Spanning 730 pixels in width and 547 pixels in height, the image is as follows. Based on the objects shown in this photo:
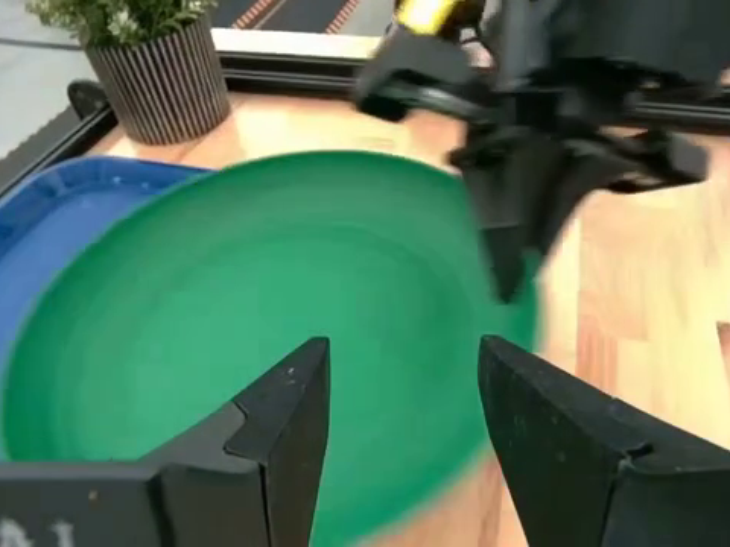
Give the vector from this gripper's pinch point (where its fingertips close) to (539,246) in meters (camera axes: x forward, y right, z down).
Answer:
(0.128, 0.075, -0.033)

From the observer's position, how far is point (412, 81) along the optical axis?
196 mm

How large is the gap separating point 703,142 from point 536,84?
1.262 feet

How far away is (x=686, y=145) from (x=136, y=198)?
0.465m

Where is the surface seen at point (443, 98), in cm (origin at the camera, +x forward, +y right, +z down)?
(20.3, 3.2, -7.2)

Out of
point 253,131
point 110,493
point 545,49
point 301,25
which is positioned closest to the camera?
point 110,493

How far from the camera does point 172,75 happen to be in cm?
50.7

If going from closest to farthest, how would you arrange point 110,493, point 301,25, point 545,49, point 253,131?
point 110,493 < point 545,49 < point 253,131 < point 301,25

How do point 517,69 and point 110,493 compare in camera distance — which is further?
point 517,69

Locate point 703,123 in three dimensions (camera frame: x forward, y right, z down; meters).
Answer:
(0.498, 0.342, -0.151)

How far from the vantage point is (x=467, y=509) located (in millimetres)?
278

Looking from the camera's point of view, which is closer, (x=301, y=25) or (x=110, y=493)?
(x=110, y=493)

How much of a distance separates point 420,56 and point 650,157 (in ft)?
0.438

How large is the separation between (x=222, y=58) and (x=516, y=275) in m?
0.575

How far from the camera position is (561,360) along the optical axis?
0.339 m

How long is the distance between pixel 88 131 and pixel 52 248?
18.3 centimetres

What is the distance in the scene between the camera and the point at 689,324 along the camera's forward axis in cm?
35.2

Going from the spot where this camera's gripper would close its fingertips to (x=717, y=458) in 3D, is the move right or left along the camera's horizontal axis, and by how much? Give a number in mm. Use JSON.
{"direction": "right", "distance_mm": 32}

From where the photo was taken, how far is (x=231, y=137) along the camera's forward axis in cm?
56.2

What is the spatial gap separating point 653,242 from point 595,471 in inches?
16.04

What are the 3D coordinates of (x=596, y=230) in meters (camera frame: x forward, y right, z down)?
(0.423, 0.198, -0.037)

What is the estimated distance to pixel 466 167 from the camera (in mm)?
245

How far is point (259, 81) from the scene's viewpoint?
614mm

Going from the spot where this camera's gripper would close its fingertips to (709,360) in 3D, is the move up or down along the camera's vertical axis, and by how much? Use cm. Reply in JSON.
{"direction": "down", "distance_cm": 3.9}

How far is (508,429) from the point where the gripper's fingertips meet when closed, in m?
0.028

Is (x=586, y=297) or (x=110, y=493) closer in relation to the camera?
(x=110, y=493)

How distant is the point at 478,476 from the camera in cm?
28.9
